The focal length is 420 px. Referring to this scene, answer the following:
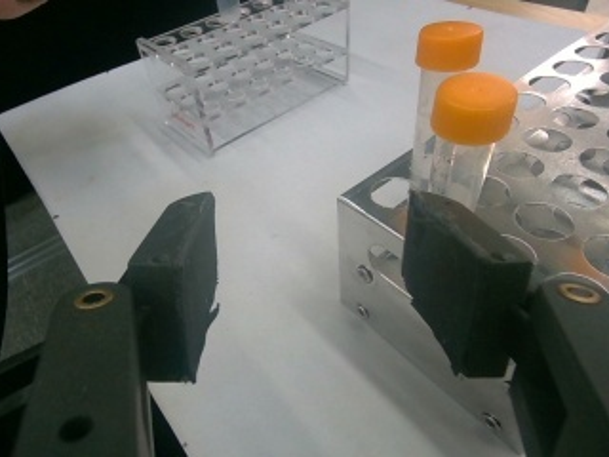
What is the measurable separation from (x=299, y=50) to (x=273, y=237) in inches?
6.80

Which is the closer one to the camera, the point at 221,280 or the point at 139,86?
the point at 221,280

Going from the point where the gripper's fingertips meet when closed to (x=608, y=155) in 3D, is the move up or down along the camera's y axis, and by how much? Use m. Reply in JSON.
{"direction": "up", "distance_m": 0.036}

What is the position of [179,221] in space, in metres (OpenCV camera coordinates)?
(-0.027, -0.001, 0.088)

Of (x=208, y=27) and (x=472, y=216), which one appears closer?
(x=472, y=216)

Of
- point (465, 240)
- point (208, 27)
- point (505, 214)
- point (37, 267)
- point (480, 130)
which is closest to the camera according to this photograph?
point (465, 240)

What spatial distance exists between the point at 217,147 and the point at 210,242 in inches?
9.65

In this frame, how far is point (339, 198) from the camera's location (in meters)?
0.17

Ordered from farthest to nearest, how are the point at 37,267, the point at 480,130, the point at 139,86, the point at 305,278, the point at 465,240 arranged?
the point at 37,267 → the point at 139,86 → the point at 305,278 → the point at 480,130 → the point at 465,240

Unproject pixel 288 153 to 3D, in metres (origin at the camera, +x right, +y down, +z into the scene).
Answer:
(-0.013, -0.057, 0.316)

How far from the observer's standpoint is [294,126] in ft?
1.12

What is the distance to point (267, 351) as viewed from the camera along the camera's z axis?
203 mm

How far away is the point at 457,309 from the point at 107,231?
0.25 m

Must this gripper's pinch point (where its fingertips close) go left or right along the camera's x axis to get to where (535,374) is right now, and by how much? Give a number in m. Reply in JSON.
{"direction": "right", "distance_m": 0.037}

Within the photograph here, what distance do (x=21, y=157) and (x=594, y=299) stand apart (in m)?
0.41

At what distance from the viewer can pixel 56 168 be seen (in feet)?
1.08

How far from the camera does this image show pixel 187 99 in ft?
0.98

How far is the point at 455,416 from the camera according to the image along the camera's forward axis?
0.18 m

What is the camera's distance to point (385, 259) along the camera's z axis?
0.17m

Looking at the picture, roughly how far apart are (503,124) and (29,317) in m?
1.26

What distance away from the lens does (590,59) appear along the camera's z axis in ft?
0.76

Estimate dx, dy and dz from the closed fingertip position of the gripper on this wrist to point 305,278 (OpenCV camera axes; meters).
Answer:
(-0.002, 0.022, 0.120)

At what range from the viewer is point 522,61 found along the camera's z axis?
38.8 centimetres

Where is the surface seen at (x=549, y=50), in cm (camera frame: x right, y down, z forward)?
(22.9, -16.7, 39.8)

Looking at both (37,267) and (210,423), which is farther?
(37,267)

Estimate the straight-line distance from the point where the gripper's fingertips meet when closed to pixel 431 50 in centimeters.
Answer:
8.3

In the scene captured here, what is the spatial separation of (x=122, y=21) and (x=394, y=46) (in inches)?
29.44
